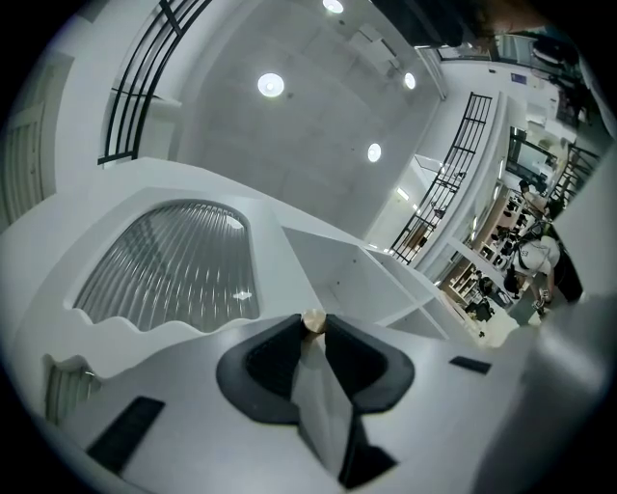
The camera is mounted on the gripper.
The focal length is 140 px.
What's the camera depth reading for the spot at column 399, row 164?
4.55 metres
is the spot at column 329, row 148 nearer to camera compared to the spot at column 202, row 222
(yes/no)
No
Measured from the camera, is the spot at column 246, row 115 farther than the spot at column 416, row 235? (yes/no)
No
